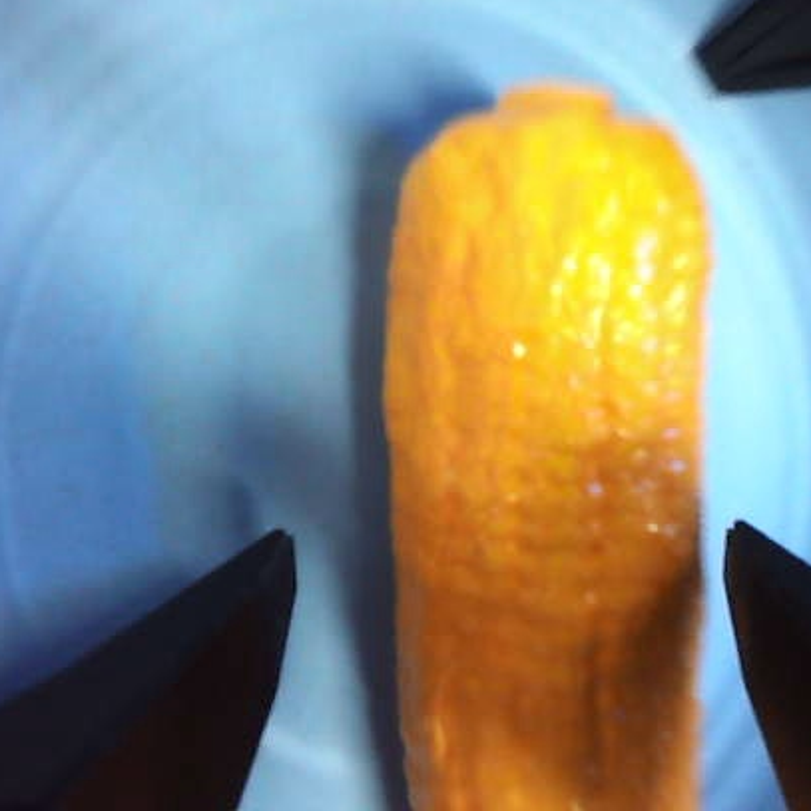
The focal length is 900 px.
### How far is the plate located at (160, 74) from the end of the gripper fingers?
about 86 mm

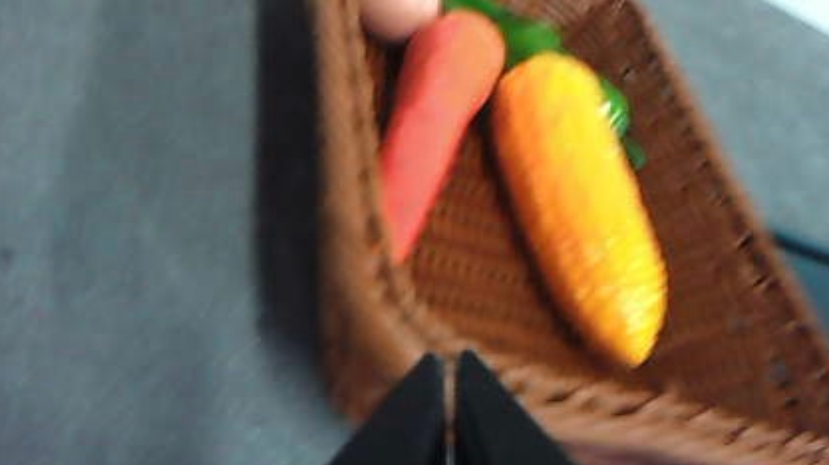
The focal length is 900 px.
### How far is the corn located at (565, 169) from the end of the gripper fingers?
about 221 mm

